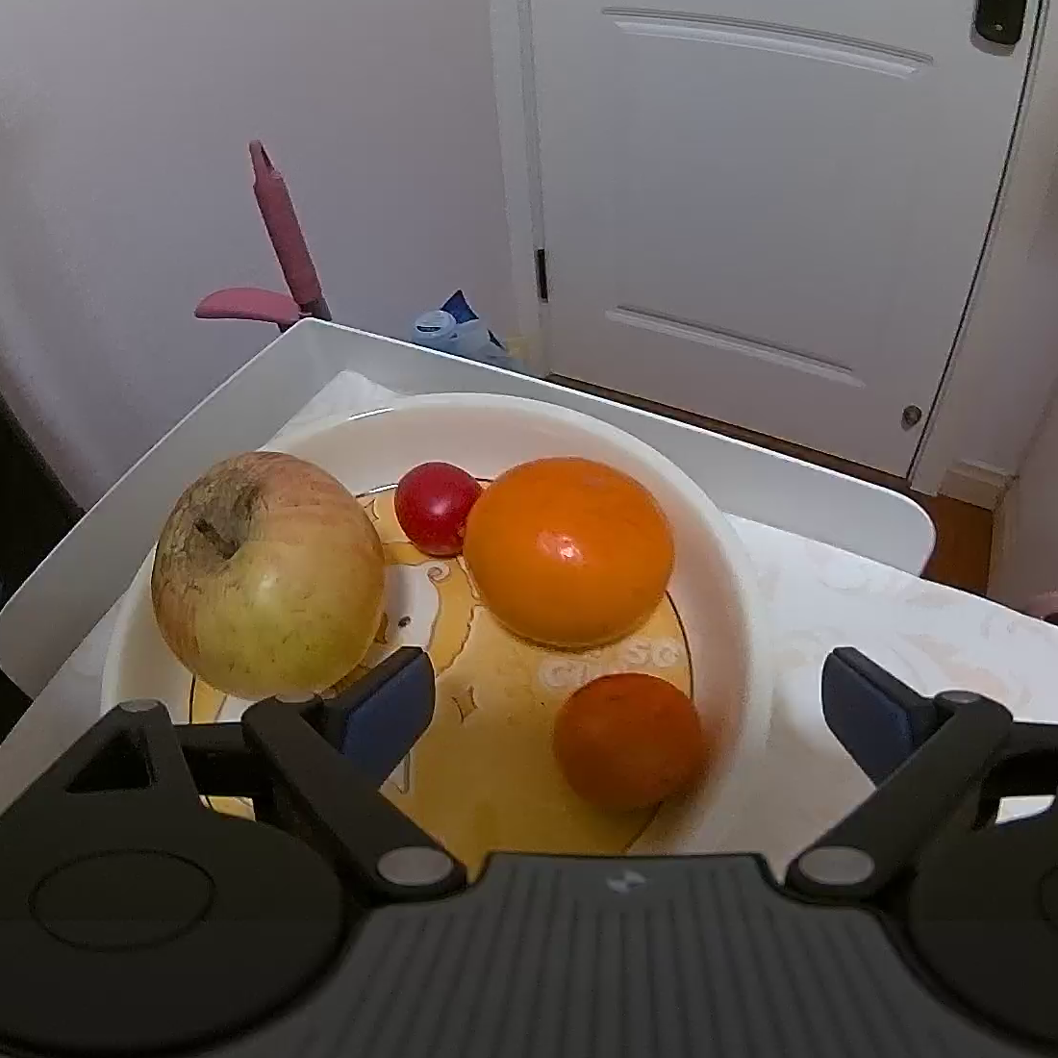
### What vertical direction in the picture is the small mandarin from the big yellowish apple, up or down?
down

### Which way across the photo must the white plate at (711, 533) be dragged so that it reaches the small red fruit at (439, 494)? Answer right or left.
left

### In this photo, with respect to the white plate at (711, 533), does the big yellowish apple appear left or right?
left

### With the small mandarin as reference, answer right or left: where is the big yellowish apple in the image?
left

